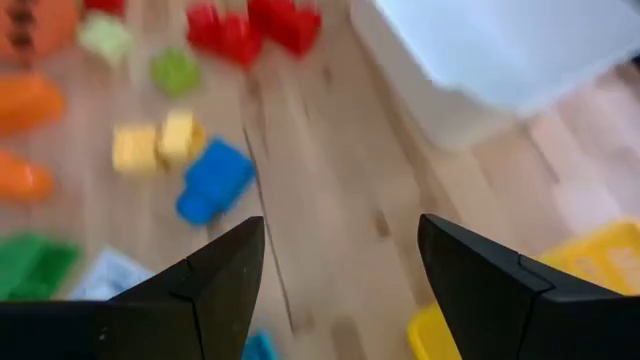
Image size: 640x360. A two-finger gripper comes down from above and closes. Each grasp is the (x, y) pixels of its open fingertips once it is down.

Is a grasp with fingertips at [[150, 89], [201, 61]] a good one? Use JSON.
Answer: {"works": true}

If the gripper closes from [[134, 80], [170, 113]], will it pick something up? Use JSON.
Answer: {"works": false, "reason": "slips"}

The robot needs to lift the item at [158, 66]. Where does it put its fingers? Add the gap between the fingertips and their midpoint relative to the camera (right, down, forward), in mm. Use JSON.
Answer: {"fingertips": [[145, 59], [209, 97]], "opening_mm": 76, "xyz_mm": [-126, -88, 286]}

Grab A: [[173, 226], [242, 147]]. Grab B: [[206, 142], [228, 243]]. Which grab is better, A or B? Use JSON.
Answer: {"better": "A", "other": "slips"}

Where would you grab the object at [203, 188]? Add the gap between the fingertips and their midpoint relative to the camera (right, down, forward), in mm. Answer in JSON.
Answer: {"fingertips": [[196, 244], [234, 142]], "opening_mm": 84, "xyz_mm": [-77, 10, 246]}

